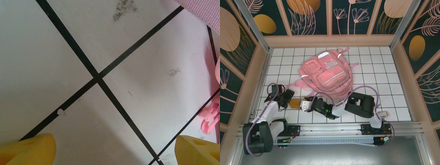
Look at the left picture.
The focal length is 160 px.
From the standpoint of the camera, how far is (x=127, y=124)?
114mm

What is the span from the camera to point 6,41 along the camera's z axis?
0.069 m

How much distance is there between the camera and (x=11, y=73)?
74 millimetres

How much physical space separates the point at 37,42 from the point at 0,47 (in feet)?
0.050

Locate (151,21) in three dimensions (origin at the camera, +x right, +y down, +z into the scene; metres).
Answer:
(0.027, -0.039, 0.101)

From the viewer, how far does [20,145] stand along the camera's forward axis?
74mm

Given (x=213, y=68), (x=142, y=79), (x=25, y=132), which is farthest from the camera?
(x=213, y=68)

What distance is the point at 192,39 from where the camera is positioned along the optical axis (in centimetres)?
12.2

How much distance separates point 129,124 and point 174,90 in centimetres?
4.7

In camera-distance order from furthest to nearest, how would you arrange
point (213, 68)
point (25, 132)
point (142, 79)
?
point (213, 68), point (142, 79), point (25, 132)

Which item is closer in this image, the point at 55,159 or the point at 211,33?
the point at 55,159

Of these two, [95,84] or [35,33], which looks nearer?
[35,33]

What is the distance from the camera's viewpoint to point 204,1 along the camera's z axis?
0.099m

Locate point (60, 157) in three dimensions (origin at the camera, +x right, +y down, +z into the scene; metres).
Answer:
(-0.031, 0.047, 0.097)

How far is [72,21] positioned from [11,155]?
0.228 feet

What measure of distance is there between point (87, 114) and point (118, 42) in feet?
0.157

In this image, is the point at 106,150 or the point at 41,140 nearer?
the point at 41,140

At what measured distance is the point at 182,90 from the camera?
133 millimetres

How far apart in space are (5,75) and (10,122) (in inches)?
0.95

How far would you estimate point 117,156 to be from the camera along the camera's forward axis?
118 millimetres

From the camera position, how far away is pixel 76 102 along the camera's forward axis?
9.2 centimetres

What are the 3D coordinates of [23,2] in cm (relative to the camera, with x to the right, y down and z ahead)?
(-3.8, -3.5, 6.9)
